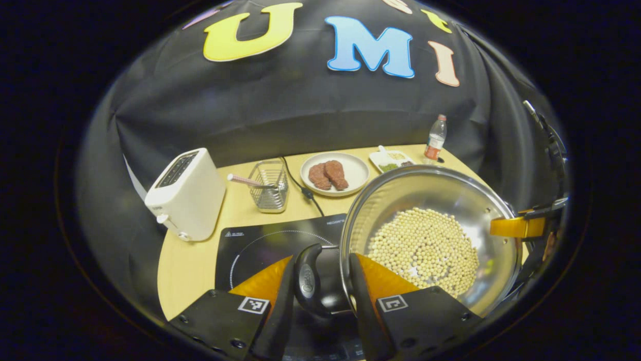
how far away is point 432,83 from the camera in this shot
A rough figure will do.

18in

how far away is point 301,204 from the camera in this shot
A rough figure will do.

16in

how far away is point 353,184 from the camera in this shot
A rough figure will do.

18in

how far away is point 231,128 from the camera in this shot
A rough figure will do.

19in

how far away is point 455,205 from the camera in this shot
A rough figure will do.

8in

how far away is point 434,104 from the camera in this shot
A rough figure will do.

21in

